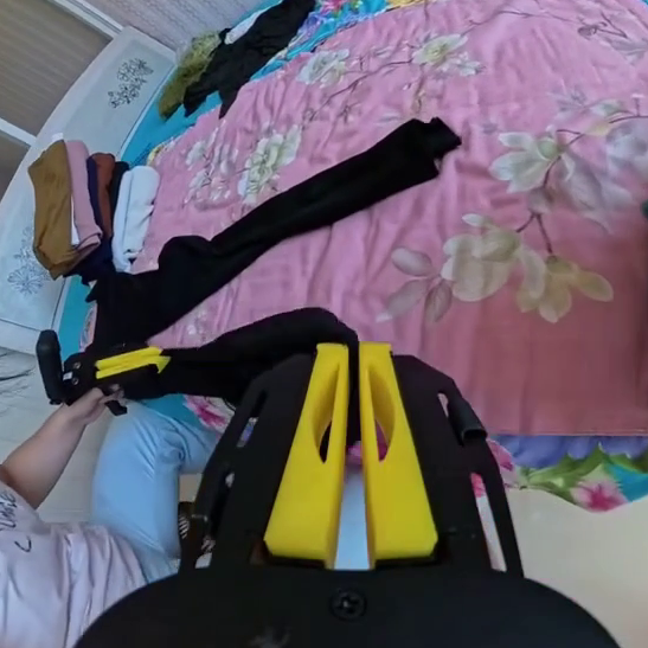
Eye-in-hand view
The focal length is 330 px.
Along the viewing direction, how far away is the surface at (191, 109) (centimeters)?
110.6 cm

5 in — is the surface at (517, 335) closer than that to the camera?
no

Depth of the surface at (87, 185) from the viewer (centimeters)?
77.0 cm

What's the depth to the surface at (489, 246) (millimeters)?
316 mm

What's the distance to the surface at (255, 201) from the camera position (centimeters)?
60.0 cm

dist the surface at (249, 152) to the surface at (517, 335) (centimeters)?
67.5 cm

